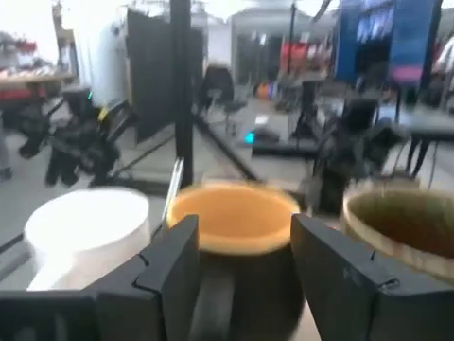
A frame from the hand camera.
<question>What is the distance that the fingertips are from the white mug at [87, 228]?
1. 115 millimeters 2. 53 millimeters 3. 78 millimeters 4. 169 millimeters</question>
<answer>4</answer>
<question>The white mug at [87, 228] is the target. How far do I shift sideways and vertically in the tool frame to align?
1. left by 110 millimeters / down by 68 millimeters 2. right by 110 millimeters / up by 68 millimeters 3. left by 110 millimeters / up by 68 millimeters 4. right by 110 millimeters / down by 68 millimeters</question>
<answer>1</answer>
